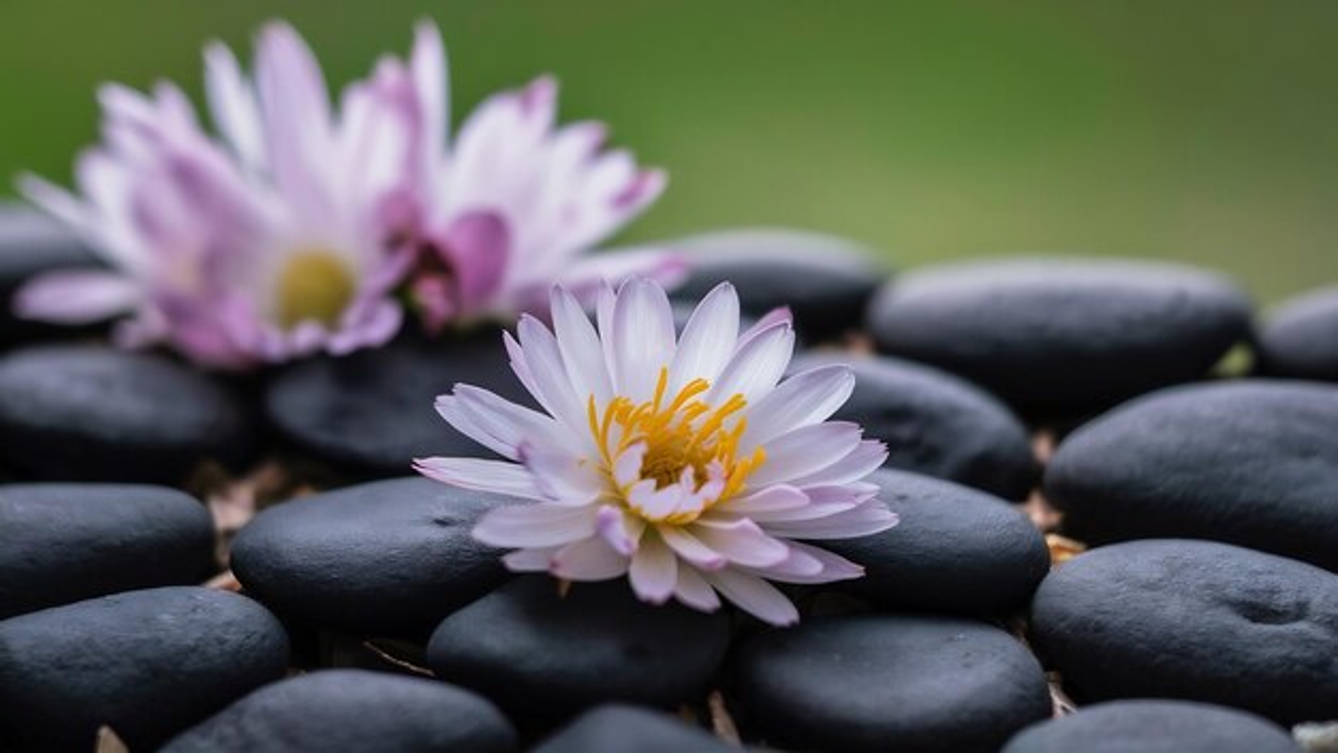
Of the pink petal seen at (838, 525) and the wet black stone seen at (1065, 328), which sits deeper in the scene?
wet black stone

Okay, and how long is the wet black stone seen at (1065, 328) in mm? Digits only.
58

